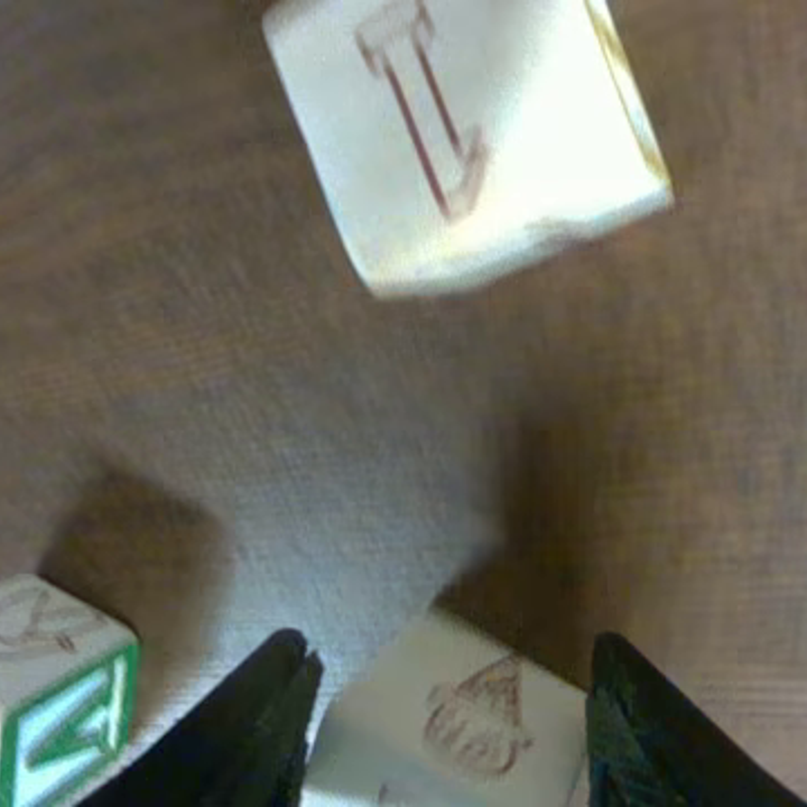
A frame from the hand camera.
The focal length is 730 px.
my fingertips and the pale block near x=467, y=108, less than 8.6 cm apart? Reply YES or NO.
YES

